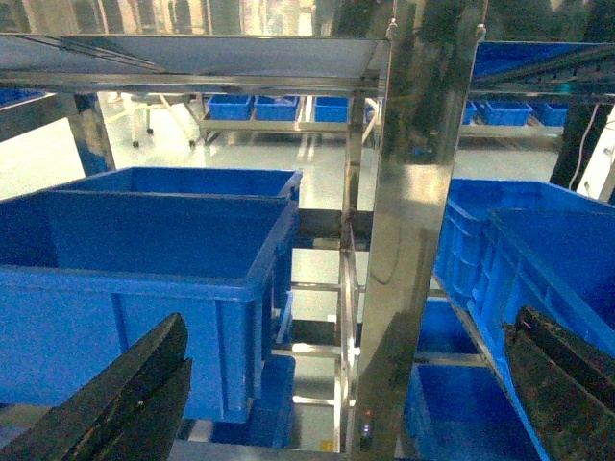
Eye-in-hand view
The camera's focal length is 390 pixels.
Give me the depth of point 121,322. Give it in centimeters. 36.8
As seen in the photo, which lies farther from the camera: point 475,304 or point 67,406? point 475,304
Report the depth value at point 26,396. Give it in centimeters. 42.0
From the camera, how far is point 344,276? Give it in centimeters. 77.5
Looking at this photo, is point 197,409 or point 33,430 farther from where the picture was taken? point 197,409
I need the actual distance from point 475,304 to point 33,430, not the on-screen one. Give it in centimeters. 60.5
